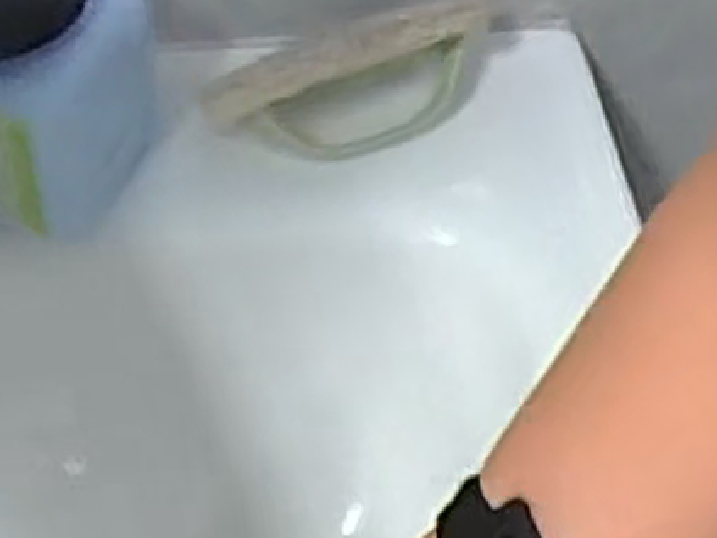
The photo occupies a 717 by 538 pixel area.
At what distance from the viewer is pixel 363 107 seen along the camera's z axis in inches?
23.76

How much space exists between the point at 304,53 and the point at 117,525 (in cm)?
22.1

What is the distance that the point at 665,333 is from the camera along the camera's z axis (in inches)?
13.81

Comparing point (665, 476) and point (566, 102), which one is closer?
point (665, 476)

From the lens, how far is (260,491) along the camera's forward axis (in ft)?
1.928

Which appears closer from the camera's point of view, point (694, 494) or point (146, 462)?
point (694, 494)

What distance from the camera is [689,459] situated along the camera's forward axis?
14.01 inches

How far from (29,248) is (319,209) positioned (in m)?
0.126

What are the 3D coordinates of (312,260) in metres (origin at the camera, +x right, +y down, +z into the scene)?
(-0.020, -0.004, 0.575)

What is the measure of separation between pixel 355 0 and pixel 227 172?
108mm

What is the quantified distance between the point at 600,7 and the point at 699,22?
5.4 cm

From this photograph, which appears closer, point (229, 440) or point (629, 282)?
point (629, 282)

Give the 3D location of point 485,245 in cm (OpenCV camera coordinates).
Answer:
(5.6, -1.0, 58.4)

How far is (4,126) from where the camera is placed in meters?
0.496

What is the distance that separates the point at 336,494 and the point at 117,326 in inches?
4.91

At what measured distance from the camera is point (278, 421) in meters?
0.585

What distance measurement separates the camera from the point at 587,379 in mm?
377

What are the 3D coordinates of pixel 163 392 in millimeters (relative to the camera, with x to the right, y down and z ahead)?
(-86, 54, 574)

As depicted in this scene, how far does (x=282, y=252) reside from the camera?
1.882 feet

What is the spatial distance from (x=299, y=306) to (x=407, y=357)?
0.054m

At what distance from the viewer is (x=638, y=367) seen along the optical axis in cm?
35.8
